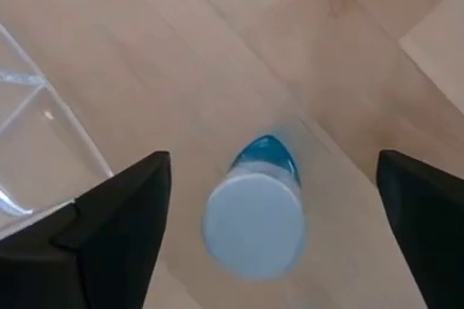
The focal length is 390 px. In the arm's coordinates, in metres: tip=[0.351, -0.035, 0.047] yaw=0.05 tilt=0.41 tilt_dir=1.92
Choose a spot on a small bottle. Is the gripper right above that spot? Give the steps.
Small bottle: pixel (253, 226)
Spot straight below the gripper: (280, 168)
Error right in the picture ≈ -0.004 m
Error up in the picture ≈ -0.009 m
Picture right, in the arm's axes = (cos(yaw), sin(yaw)) = (cos(0.05), sin(0.05)) = (0.999, 0.050)
Picture up, in the arm's axes = (-sin(yaw), cos(yaw)) = (-0.050, 0.999)
Move = error right × picture right + error up × picture up = -0.004 × (0.999, 0.050) + (-0.009) × (-0.050, 0.999) = (-0.004, -0.009) m
Target = tip + move = (0.351, -0.035) + (-0.004, -0.009) = (0.347, -0.044) m
Length of the move = √((-0.004)² + (-0.009)²) = 0.010 m
Lined up (within 0.02 m)? 0.010 < 0.02, so yes
